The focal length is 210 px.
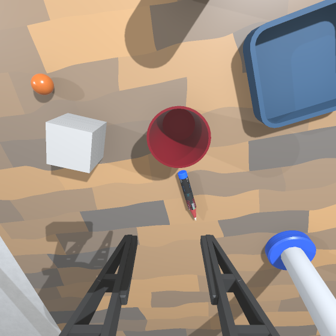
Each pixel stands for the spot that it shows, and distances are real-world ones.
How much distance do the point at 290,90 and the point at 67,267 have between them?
1.843ft

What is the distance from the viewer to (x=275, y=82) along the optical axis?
0.993ft

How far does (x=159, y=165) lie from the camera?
1.214 feet

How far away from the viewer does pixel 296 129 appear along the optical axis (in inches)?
13.09

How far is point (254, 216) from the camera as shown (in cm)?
40.6

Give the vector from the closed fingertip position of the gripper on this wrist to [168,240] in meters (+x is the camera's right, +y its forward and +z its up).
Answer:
(0.000, 0.344, -0.119)

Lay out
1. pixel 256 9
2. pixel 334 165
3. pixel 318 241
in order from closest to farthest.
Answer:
pixel 256 9 → pixel 334 165 → pixel 318 241

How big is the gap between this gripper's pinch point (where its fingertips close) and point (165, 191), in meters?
0.294

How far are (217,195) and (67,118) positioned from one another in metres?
0.280

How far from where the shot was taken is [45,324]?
1682mm

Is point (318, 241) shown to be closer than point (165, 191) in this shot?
No

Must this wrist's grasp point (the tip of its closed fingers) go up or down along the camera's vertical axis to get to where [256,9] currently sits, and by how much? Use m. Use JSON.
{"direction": "up", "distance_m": 0.234}

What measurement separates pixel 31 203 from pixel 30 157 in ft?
0.338

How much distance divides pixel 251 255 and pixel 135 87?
15.73 inches

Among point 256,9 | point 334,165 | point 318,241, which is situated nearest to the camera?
point 256,9

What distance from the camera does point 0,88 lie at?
12.91 inches

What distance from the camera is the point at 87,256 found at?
1.554 ft

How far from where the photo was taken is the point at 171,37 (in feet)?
0.945

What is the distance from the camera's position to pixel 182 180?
0.364 metres

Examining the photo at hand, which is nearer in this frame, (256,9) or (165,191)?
(256,9)

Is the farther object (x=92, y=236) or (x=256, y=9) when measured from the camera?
(x=92, y=236)

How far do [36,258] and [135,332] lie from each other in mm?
344

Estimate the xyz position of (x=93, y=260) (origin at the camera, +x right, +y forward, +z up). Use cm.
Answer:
(-16.7, 47.8, -20.8)

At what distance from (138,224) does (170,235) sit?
0.070m

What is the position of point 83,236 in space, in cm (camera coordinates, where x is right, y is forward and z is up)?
(-17.7, 44.9, -14.4)

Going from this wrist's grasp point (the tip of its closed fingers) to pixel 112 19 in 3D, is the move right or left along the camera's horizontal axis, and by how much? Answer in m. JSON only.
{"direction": "left", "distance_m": 0.073}

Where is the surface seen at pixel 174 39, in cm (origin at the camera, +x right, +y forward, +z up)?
(0.9, 28.9, 17.4)
